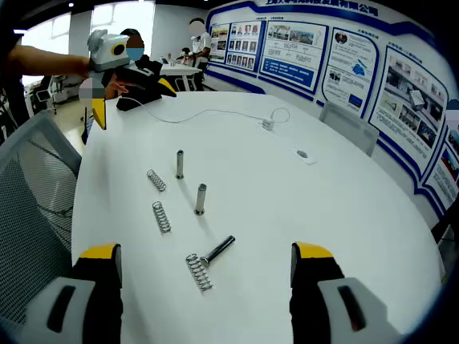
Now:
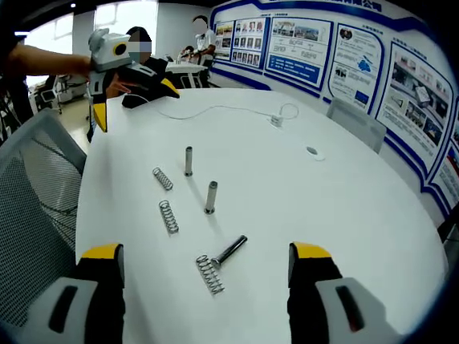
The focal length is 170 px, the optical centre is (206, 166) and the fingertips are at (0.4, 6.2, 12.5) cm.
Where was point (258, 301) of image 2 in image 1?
[246, 298]
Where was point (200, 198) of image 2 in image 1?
[190, 200]
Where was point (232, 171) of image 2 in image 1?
[222, 173]
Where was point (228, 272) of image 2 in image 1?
[216, 270]
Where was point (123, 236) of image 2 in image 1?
[119, 236]
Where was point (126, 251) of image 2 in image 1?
[123, 251]
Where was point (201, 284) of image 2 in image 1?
[191, 281]
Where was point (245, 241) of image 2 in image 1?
[233, 241]
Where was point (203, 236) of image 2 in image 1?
[193, 236]
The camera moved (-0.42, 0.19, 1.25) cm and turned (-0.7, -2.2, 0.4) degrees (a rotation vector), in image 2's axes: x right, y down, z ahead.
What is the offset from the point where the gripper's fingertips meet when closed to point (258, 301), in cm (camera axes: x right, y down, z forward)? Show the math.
In image 1: (246, 298)
Lens distortion: too large to triangulate
Estimated depth ≈ 14.9 cm
Right of the camera ≈ 6.3 cm
Down from the camera ≈ 16.2 cm
From the fingertips = (right, down, depth) - fingertips = (6.3, 16.2, 14.9) - (0.4, 6.2, 12.5) = (5.9, 10.0, 2.4) cm
Would closing now pinch that exact spot? no
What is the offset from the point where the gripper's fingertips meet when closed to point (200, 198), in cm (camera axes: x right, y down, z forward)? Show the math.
In image 1: (190, 200)
Lens distortion: small
With the camera's turn undone = (190, 200) rotated by (0.7, 2.2, -0.4) degrees = (197, 198)
Shift in x = 197 - 200 = -3 px, too small to triangulate
Estimated depth ≈ 27.6 cm
Right of the camera ≈ -1.1 cm
Down from the camera ≈ 5.3 cm
From the fingertips = (right, down, depth) - fingertips = (-1.1, 5.3, 27.6) - (0.4, 6.2, 12.5) = (-1.5, -0.9, 15.1) cm
Would closing now pinch that exact spot? no
